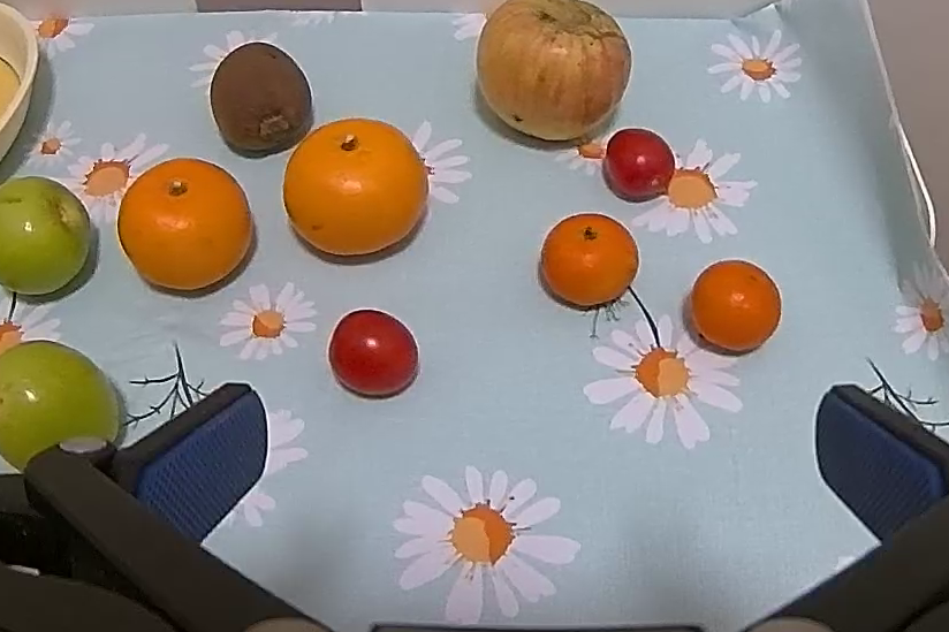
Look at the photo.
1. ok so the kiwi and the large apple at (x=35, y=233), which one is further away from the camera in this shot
the kiwi
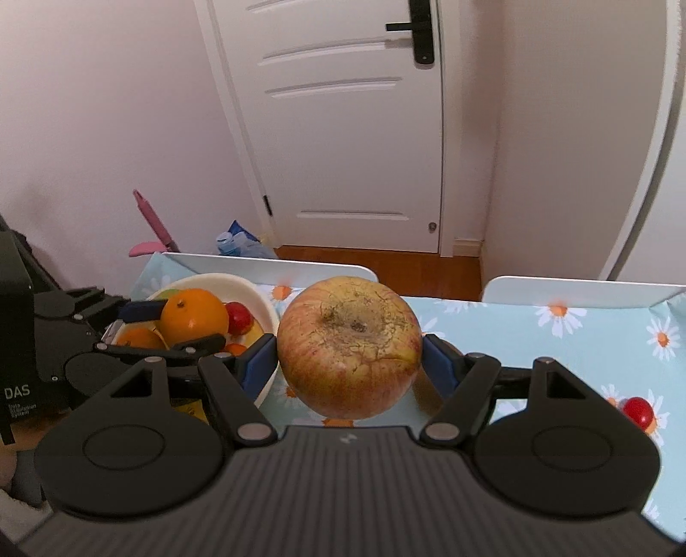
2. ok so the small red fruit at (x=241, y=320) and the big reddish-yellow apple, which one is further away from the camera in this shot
the small red fruit
